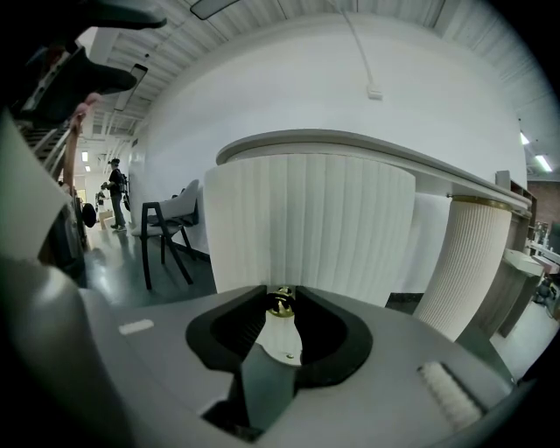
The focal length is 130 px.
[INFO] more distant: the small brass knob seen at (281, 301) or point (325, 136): point (325, 136)
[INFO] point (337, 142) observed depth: 0.15 metres
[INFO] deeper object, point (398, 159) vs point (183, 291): point (183, 291)
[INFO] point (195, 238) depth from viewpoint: 1.16 metres
